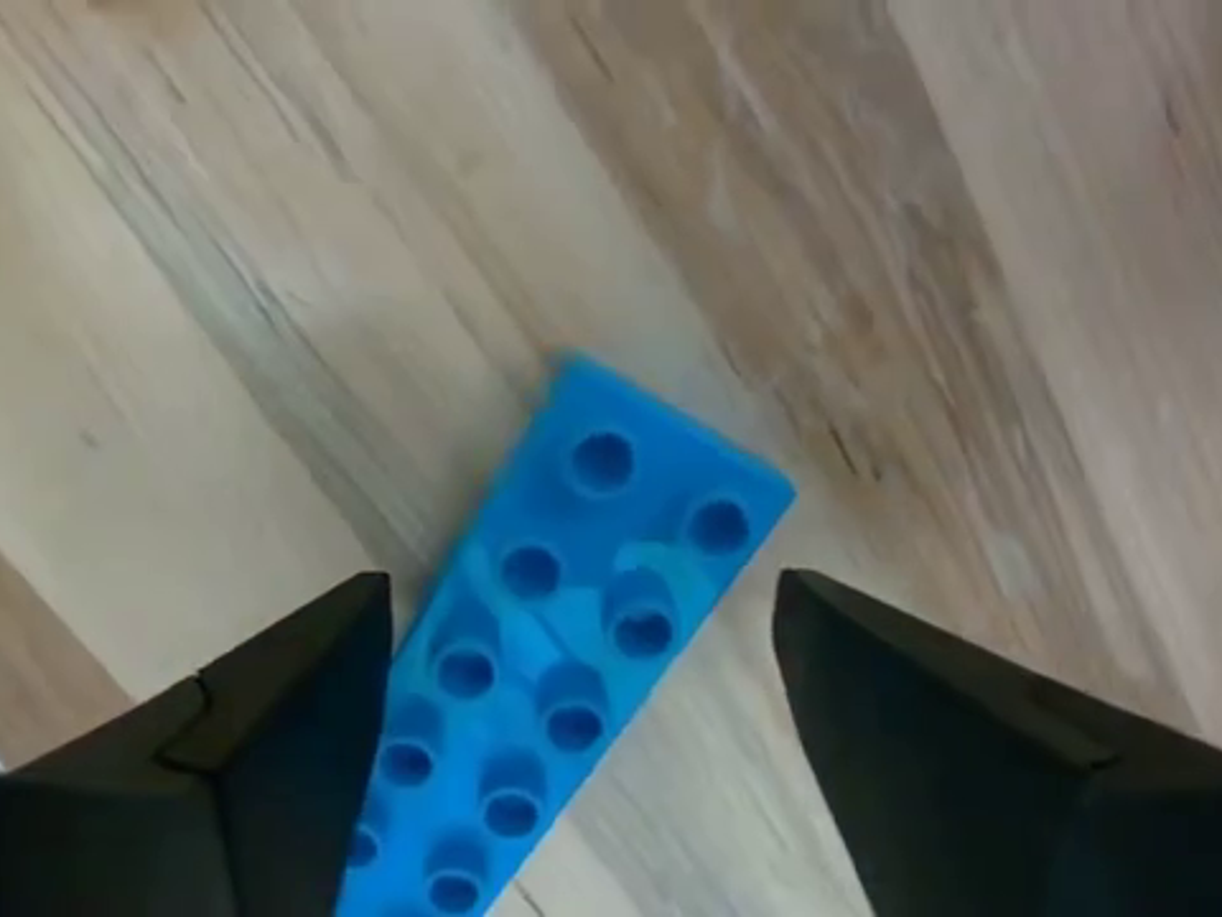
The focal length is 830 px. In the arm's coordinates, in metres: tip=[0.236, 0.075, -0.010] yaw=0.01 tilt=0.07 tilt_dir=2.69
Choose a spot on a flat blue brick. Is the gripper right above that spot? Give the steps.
Flat blue brick: pixel (566, 676)
Spot straight below the gripper: (595, 609)
Offset right in the image ≈ -0.004 m
Offset up in the image ≈ -0.006 m
Image right, in the arm's axes = (cos(yaw), sin(yaw)) = (cos(0.01), sin(0.01)) = (1.000, 0.010)
Image up, in the arm's axes = (-sin(yaw), cos(yaw)) = (-0.010, 1.000)
Move = offset right · image right + offset up · image up = -0.004 · (1.000, 0.010) + (-0.006) · (-0.010, 1.000) = (-0.004, -0.006) m
Target = tip + move = (0.236, 0.075) + (-0.004, -0.006) = (0.232, 0.069) m
Distance to move = √((-0.004)² + (-0.006)²) = 0.007 m
Lined up (within 0.02 m)? 0.007 < 0.02, so yes
